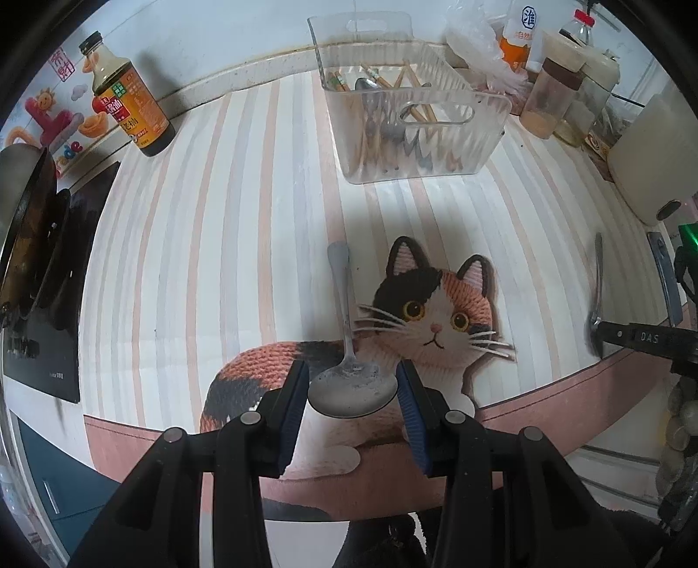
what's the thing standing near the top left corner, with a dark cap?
a bottle of sauce

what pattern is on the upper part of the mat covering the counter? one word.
stripes

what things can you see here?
a ladle, a clear plastic basket of utensils, a sauce bottle, some jars, a cooktop with a pan, another utensil on the right and a table mat with a cat on it.

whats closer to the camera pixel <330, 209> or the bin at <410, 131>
the bin at <410, 131>

